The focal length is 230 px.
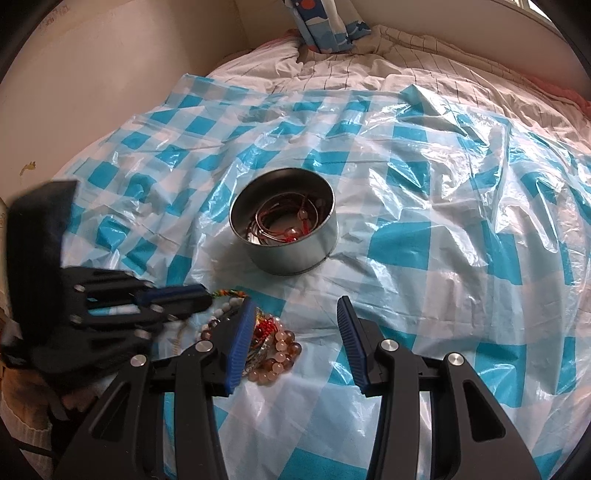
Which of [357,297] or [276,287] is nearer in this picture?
[357,297]

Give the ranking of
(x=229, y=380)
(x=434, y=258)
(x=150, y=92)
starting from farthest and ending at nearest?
(x=150, y=92) > (x=434, y=258) > (x=229, y=380)

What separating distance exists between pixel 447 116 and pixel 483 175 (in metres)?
0.188

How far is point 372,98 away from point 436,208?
1.115 feet

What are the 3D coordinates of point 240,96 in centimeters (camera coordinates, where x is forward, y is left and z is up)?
(49.4, 15.0, 40.4)

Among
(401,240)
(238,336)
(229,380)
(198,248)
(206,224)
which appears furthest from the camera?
(206,224)

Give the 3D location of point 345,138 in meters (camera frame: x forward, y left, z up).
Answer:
(0.315, -0.074, 0.167)

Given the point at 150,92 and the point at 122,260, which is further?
the point at 150,92

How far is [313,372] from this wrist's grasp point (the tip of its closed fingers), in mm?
61

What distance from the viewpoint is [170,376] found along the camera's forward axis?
0.205ft

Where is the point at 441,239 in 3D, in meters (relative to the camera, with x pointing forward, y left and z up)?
(0.178, -0.133, 0.008)

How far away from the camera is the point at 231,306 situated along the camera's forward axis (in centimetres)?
19.7

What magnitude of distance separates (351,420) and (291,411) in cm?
4.1

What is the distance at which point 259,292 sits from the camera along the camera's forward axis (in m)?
0.204

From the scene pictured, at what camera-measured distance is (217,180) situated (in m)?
0.320

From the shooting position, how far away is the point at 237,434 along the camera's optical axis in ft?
0.379

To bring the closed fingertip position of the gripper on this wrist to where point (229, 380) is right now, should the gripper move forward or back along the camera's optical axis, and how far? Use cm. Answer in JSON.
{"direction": "back", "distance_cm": 6.4}

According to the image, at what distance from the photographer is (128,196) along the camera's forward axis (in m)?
0.311

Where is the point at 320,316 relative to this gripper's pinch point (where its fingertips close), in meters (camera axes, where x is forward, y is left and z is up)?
(0.046, -0.018, -0.018)

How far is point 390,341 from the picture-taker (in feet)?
0.254

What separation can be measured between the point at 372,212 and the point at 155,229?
11.63 inches

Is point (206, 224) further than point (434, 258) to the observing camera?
Yes

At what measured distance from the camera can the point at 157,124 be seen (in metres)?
0.400

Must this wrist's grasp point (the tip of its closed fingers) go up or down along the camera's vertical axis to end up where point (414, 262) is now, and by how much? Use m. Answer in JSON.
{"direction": "up", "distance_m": 0.024}

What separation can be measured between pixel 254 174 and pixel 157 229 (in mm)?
164

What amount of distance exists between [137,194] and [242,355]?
0.373 m

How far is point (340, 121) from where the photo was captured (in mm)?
363
